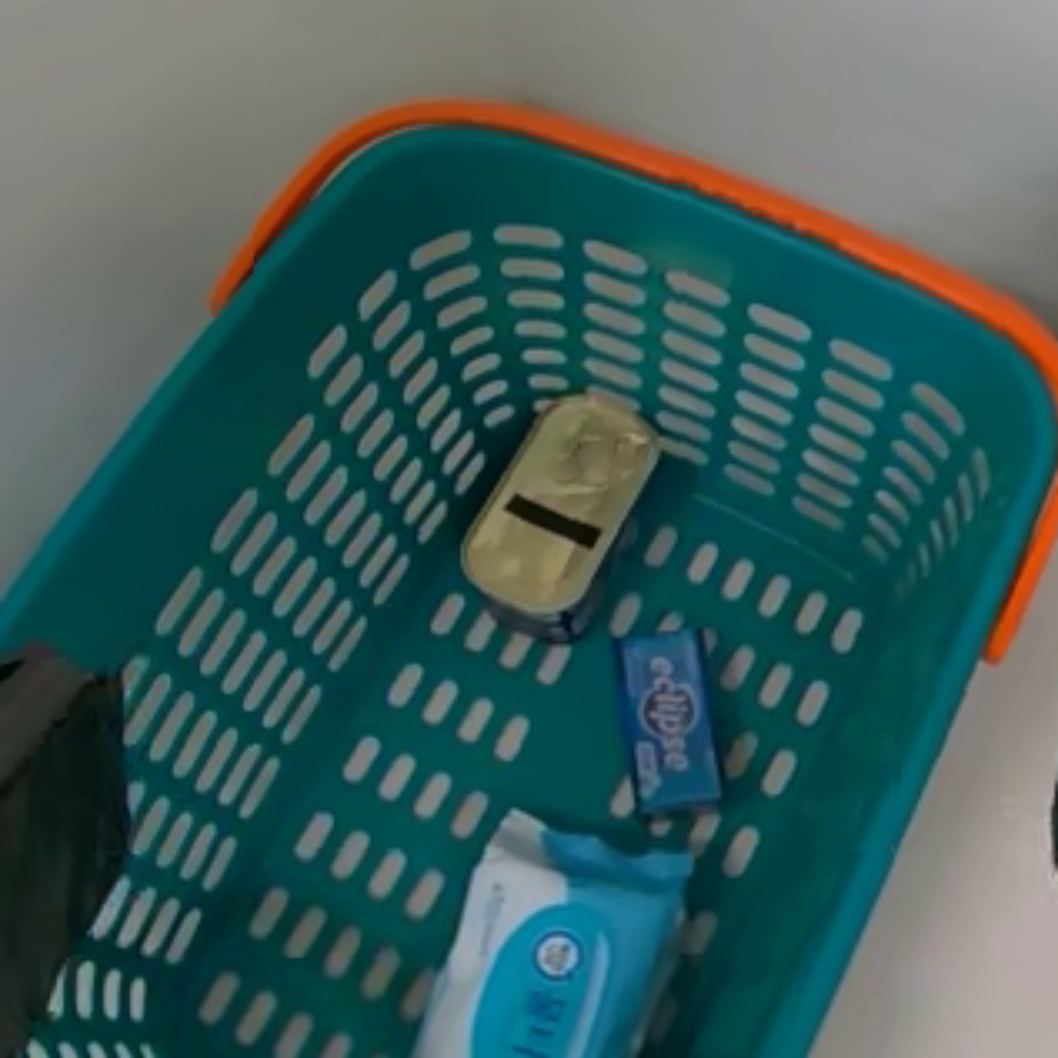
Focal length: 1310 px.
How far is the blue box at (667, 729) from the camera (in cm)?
56.2
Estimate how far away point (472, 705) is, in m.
0.571
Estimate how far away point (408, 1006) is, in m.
0.521
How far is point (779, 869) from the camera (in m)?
0.499
